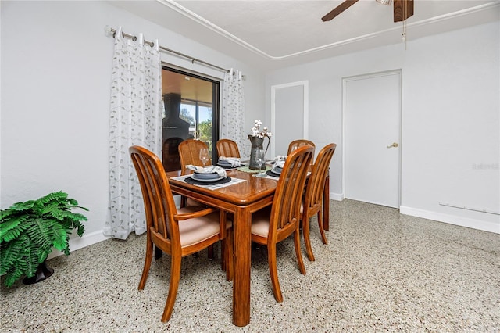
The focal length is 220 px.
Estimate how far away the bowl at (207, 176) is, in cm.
162.0
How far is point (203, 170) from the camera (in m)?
1.664
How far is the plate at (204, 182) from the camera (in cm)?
162.2
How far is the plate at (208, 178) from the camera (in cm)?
161.2
